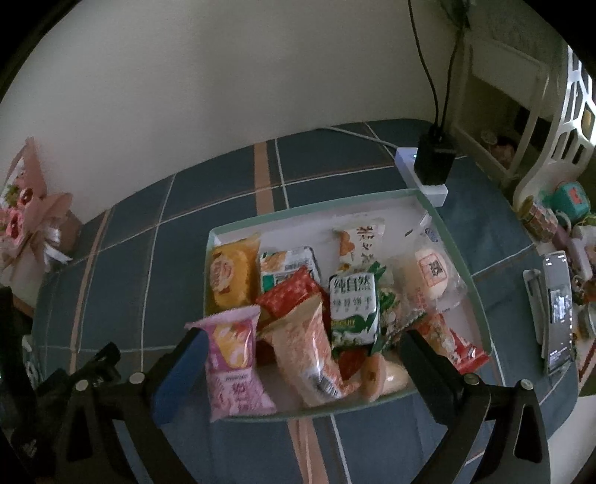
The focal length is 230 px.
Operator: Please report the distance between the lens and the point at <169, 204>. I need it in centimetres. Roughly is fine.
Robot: The camera's distance to the point at <169, 204> comes out to 37 centimetres.
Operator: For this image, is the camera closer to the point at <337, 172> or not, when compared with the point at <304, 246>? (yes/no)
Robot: no
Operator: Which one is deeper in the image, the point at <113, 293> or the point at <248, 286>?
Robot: Of the point at <248, 286> and the point at <113, 293>, the more remote from the camera is the point at <113, 293>.
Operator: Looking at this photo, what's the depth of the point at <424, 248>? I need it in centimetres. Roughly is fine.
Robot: Measured from the camera, the point at <424, 248> is 20 centimetres away.
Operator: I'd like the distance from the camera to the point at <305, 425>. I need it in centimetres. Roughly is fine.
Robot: The camera sees the point at <305, 425> at a depth of 18 centimetres.
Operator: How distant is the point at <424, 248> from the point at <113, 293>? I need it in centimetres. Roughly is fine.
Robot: The segment joining the point at <113, 293> and the point at <424, 248> has a length of 46 centimetres.
